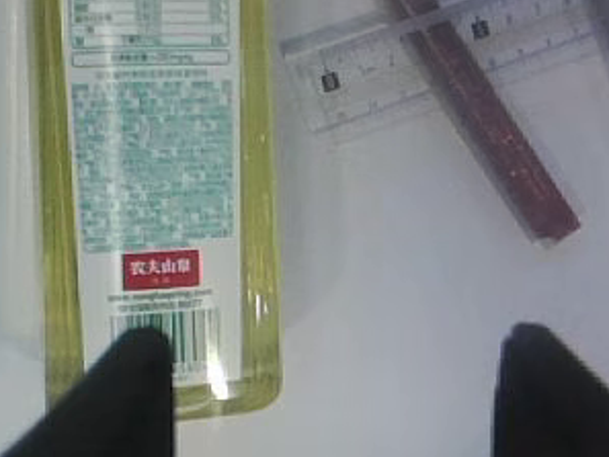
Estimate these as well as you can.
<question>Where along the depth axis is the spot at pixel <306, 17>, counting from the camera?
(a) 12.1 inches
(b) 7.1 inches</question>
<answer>a</answer>
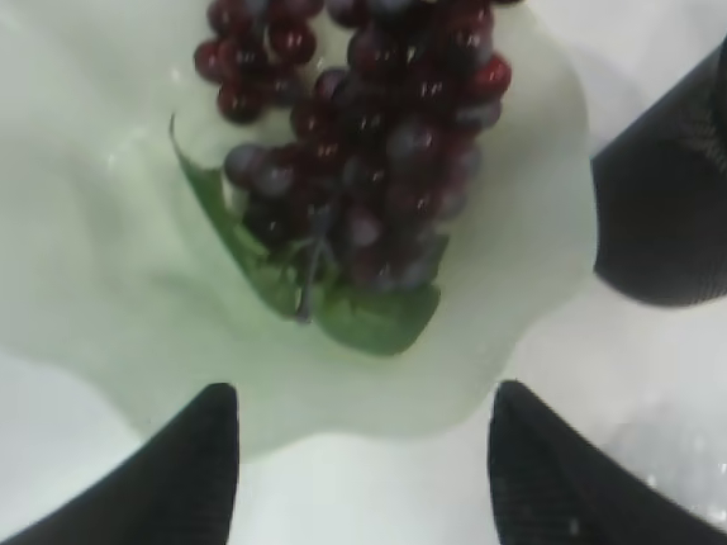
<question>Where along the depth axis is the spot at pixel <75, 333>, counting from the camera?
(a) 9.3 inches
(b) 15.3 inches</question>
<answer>a</answer>
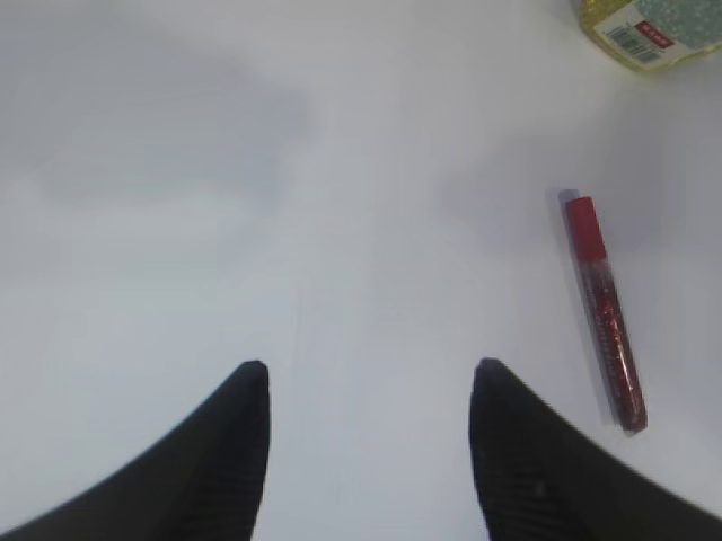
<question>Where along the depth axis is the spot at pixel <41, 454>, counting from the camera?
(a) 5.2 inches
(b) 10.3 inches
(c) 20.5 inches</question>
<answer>b</answer>
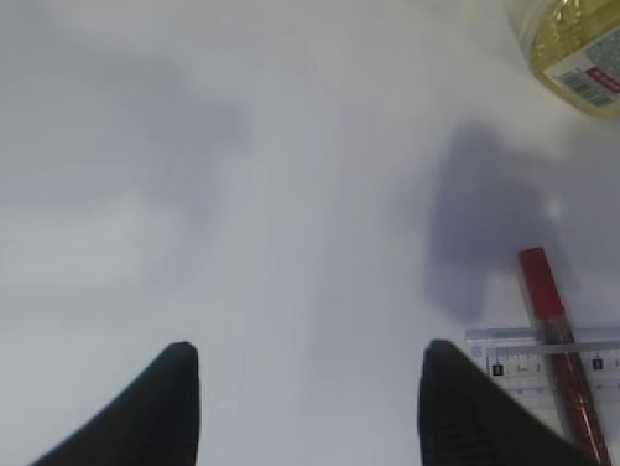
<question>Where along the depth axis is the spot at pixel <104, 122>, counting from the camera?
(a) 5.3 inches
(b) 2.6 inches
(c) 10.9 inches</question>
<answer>c</answer>
